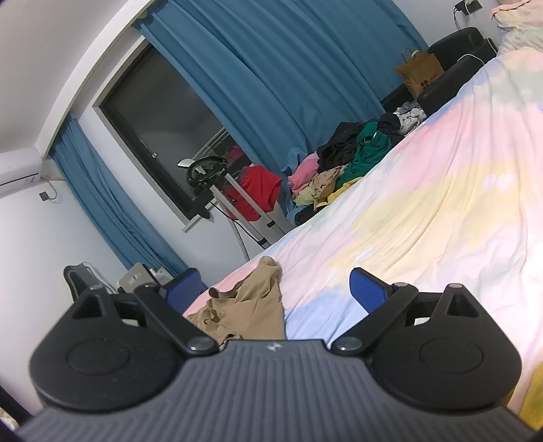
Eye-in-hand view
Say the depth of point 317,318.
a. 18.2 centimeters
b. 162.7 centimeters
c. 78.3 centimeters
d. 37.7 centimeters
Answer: d.
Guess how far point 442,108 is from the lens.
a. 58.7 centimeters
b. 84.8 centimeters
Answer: a.
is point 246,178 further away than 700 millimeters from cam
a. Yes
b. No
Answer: a.
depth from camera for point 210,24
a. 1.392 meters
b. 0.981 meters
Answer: a.
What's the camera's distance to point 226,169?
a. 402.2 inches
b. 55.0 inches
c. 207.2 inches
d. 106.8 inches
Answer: b.
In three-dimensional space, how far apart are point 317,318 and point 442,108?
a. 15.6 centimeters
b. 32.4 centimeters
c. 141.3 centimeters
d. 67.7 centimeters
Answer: d.
